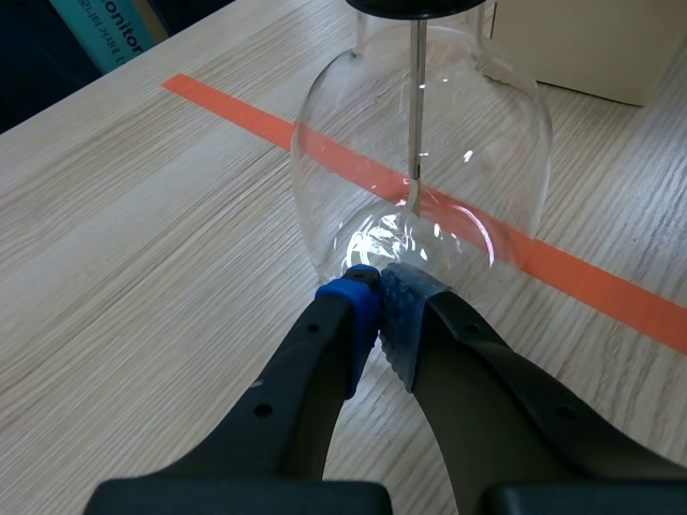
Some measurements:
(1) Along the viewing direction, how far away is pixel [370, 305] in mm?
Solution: 115
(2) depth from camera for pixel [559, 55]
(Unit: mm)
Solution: 243
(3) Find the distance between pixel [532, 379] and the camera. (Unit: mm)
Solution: 74
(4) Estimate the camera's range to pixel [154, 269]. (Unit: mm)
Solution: 214
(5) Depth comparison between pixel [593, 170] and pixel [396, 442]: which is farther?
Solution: pixel [593, 170]
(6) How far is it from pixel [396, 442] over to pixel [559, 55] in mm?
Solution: 233
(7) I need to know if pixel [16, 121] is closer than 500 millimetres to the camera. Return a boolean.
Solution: true
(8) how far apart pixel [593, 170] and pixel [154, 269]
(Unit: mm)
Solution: 229
